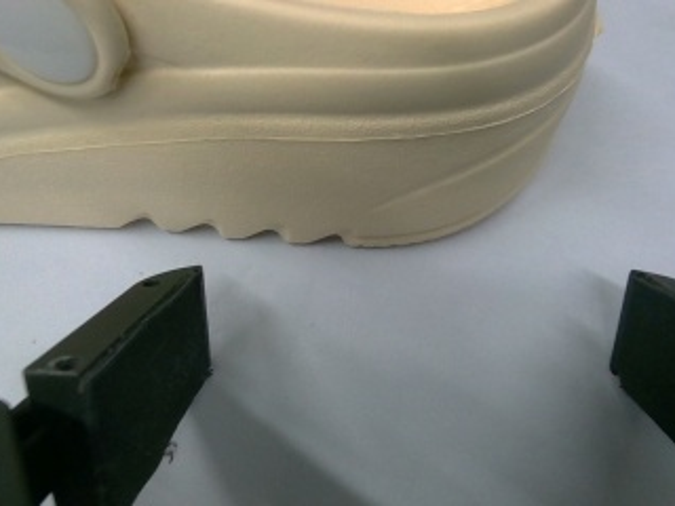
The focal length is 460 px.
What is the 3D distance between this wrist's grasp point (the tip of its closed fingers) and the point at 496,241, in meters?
0.029

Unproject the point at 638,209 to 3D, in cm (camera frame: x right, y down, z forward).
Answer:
(8.0, -1.2, 11.7)

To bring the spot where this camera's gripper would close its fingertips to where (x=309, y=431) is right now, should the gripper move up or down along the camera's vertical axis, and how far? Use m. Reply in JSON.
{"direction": "down", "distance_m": 0.034}

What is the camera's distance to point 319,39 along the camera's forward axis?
0.216 ft

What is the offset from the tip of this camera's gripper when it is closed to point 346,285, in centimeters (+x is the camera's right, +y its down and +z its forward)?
(-1.3, 0.2, 0.8)

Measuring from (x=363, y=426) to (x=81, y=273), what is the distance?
81 millimetres

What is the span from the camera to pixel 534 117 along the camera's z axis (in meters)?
0.090

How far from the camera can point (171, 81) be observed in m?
0.077

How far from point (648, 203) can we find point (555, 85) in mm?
57

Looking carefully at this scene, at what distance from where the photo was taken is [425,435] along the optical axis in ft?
0.330

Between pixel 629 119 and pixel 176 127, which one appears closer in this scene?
pixel 176 127

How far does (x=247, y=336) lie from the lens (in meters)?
0.117

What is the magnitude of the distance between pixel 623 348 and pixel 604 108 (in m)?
0.082

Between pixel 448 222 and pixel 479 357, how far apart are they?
3.3 centimetres

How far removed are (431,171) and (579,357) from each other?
0.056 meters

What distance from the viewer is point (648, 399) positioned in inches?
3.06

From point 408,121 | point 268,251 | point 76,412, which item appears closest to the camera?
point 76,412

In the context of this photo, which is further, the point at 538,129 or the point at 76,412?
the point at 538,129

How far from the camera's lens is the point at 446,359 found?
4.22 inches

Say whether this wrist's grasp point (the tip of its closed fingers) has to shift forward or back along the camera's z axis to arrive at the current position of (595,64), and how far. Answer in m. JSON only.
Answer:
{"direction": "forward", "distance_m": 0.028}

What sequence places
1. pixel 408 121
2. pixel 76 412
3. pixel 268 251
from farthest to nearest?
1. pixel 268 251
2. pixel 408 121
3. pixel 76 412

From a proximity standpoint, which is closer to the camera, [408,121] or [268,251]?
[408,121]

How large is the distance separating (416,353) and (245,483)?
0.048 meters

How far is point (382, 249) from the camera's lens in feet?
0.364

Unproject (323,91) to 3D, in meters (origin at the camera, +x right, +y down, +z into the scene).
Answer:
(-0.002, -0.030, 0.086)

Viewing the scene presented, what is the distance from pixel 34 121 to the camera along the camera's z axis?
0.349 ft

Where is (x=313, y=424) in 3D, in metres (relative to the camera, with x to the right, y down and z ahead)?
(-0.005, 0.039, 0.104)
